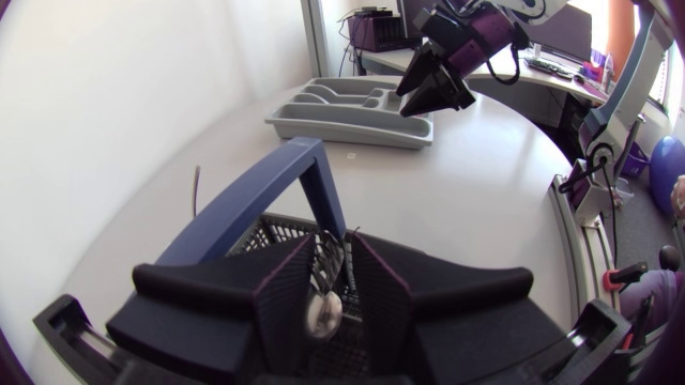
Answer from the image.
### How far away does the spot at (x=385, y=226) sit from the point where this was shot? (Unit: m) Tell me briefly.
Looks like 0.326 m.

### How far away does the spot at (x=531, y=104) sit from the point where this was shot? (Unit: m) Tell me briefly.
Looks like 1.550 m.

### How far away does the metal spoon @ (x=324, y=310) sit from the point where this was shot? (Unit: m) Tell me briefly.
Looks like 0.141 m.

